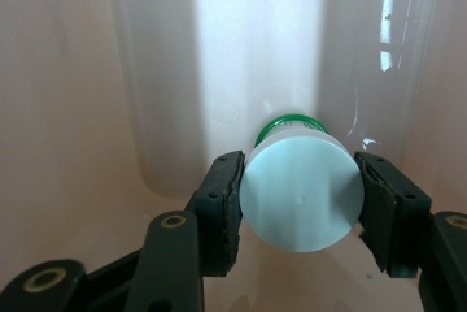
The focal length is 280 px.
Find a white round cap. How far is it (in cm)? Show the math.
Location: (301, 189)
Edge pixels: (302, 129), (302, 251)
Apparent span = 251 − 129 = 122 px
Actual span ≈ 3.9 cm
Depth = focal length × actual span ÷ apparent span = 280 × 3.9 ÷ 122 = 9.0 cm
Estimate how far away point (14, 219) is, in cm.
15.4
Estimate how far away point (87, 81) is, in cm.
13.1
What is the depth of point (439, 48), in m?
0.13
